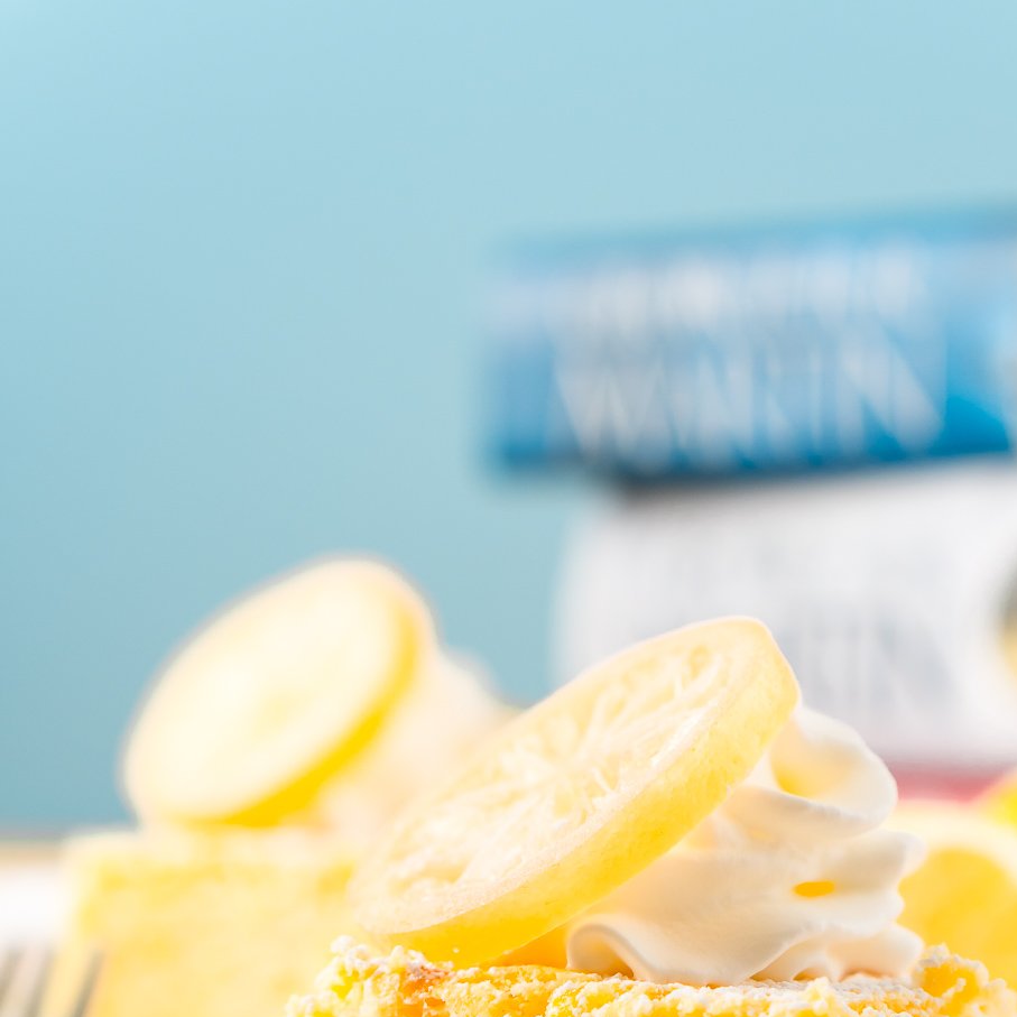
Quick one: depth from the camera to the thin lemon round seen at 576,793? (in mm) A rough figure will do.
322
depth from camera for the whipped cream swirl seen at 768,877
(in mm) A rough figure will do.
336
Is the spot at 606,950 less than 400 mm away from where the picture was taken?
yes
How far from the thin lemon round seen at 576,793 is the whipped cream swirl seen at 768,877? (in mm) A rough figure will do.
27
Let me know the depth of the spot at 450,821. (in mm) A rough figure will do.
333
